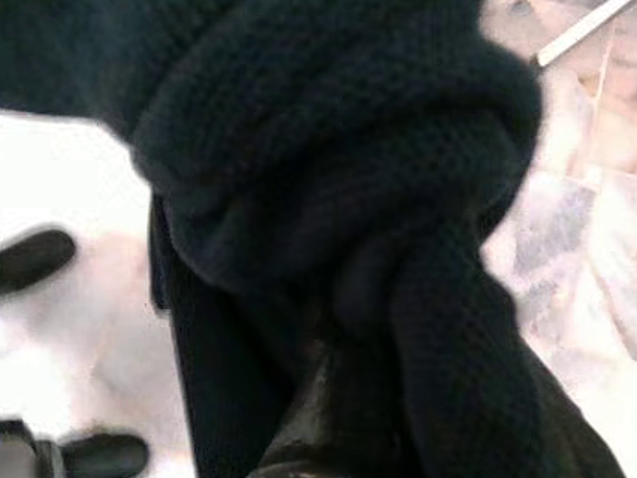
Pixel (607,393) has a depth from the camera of 32 inches.
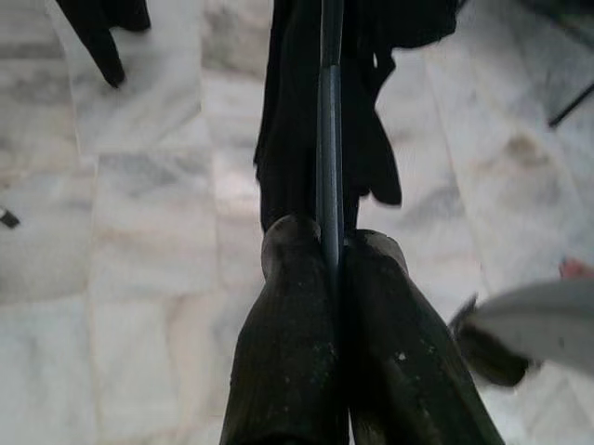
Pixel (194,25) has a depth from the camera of 41 inches.
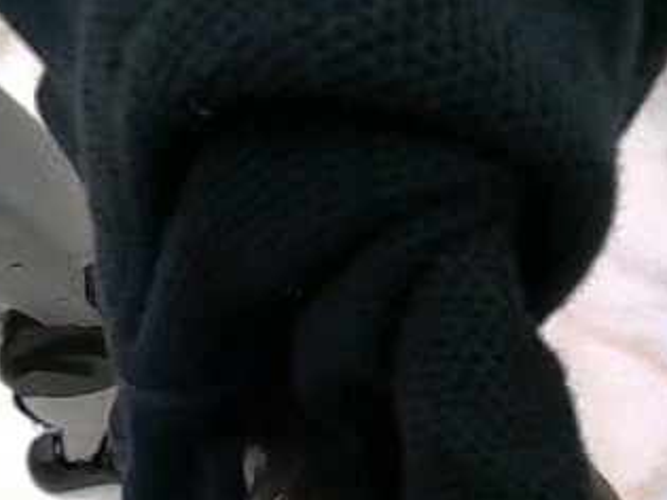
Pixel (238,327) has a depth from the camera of 3 inches.
